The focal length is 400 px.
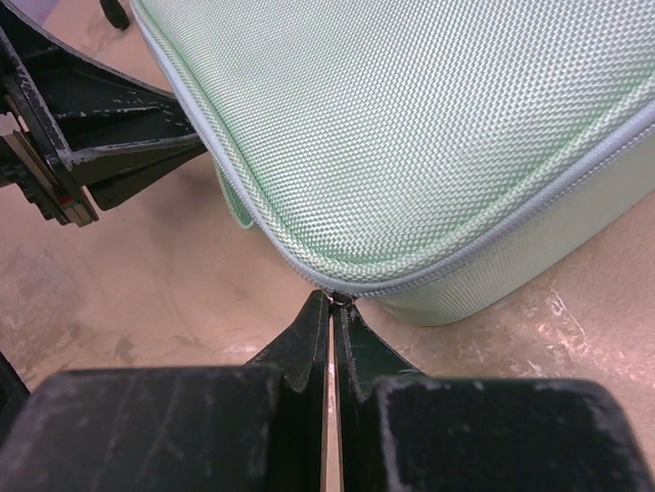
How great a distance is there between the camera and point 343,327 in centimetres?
10.5

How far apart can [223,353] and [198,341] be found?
21mm

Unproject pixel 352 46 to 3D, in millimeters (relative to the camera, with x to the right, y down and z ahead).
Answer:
(6, -70, 136)

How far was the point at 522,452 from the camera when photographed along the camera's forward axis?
3.0 centimetres

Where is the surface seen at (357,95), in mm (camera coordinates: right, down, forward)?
(7, -50, 129)

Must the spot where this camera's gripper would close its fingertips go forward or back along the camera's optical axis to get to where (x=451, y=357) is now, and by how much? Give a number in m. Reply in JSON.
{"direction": "forward", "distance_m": 0.031}

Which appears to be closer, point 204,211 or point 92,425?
point 92,425

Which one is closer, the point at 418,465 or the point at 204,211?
the point at 418,465

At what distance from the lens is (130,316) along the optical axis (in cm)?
27.0

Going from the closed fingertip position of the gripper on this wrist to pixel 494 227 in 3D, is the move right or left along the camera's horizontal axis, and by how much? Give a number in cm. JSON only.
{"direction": "right", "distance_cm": 4.5}

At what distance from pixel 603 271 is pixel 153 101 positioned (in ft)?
0.731

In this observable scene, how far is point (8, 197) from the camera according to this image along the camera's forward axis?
384mm

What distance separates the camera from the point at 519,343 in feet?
0.563

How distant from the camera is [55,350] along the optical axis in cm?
29.0

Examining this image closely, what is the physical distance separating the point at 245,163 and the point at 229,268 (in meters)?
0.128

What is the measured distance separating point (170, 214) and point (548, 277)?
0.787ft

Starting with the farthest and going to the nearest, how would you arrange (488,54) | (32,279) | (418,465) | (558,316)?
(32,279) > (558,316) > (488,54) > (418,465)

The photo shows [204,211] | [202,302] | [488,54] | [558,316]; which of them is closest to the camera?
[488,54]

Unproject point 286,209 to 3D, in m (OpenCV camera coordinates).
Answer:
(-0.015, -0.013, 0.122)

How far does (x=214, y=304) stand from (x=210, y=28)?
15.1 cm

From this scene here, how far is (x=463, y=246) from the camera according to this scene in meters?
0.109

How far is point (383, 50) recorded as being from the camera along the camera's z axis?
0.430ft

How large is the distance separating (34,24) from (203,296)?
158mm

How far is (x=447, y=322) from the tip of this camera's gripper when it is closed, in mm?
60

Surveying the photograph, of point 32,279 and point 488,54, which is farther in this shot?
point 32,279

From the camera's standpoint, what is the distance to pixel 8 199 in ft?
1.257

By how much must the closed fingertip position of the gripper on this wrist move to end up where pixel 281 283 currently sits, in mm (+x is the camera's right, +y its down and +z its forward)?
(-29, 0, 80)
